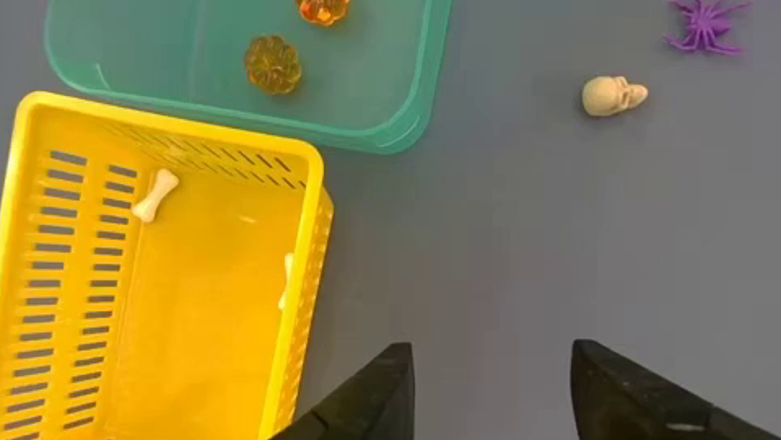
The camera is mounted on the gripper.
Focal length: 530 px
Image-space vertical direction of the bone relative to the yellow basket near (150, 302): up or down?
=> Up
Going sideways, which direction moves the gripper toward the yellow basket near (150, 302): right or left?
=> Left
